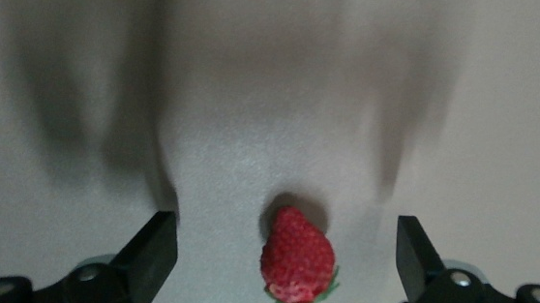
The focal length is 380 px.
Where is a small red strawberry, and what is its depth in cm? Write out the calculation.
Location: (298, 258)
Endpoints: (283, 302), (313, 226)
Span in pixels = √((313 - 283)² + (302 - 226)²) = 82 px
Physical span ≈ 2.9 cm
Distance from the camera = focal length · physical span / span in pixels = 380 · 2.9 / 82 = 13.4 cm
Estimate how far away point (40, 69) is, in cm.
11.9
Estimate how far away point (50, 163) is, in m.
0.131
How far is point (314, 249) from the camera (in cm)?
14.0
